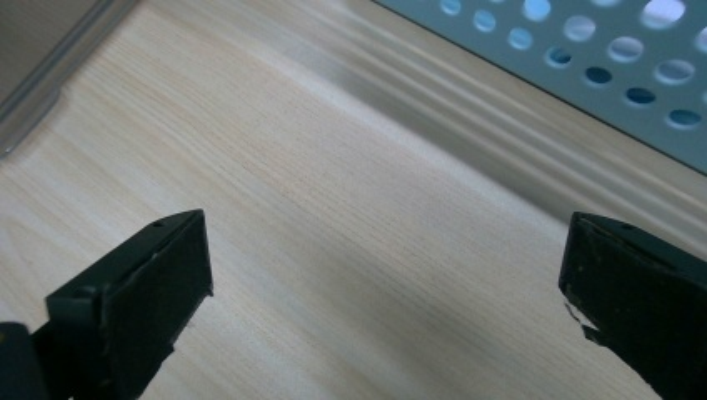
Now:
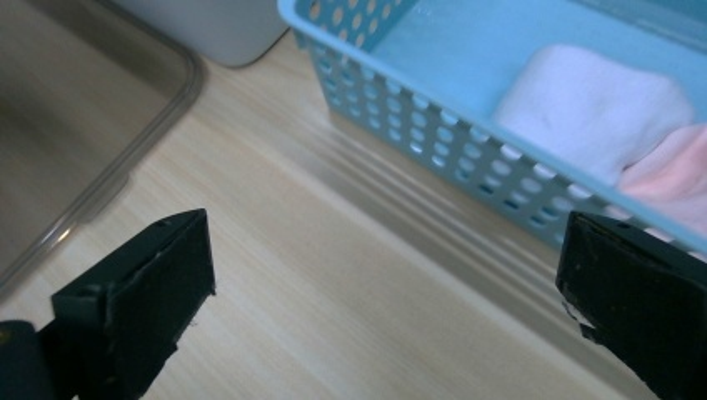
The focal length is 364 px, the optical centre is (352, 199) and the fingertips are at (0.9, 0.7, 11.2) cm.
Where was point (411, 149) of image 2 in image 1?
[473, 27]
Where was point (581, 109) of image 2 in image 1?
out of view
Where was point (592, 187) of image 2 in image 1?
out of view
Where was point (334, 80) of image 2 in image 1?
out of view
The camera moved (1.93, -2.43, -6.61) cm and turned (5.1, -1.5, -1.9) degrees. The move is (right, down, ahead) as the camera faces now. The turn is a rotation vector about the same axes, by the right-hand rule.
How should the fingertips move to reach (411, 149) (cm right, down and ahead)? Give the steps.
In image 1: (473, 27)
Lens distortion: small
Without the rotation = (473, 27) rotated by (-5.1, 1.5, 1.9) degrees = (484, 68)
Parallax in y = 68 - 149 = -81 px
Pixels from centre = 68 - 199 = -131 px
Depth = (focal length · move down - pixels from centre · move ahead) / parallax = (364 · (-2.43) - (-131) · (-6.61)) / (-81) = (-884.52 - 865.91) / (-81) = -1750.43 / (-81) = 21.6 cm
Right of the camera = (x - centre x) · depth / focal length = (411 - 352) · 21.6 / 364 = 3.5 cm
Down from the camera = (y - centre y) · depth / focal length = (149 - 199) · 21.6 / 364 = -3.0 cm
From the fingertips = (right, down, depth) - fingertips = (3.5, -3.0, 21.6) - (0.9, 0.7, 11.2) = (2.6, -3.7, 10.4) cm
Is that point where the fingertips would close? no
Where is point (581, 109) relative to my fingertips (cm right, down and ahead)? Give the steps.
In image 1: out of view, so can't triangulate
Depth ≈ 17.7 cm
Right of the camera = (x - centre x) · depth / focal length = (581 - 352) · 17.7 / 364 = 11.1 cm
Down from the camera = (y - centre y) · depth / focal length = (109 - 199) · 17.7 / 364 = -4.4 cm
From the fingertips = (right, down, depth) - fingertips = (11.1, -4.4, 17.7) - (0.9, 0.7, 11.2) = (10.2, -5.1, 6.5) cm
Is that point where the fingertips would close? no
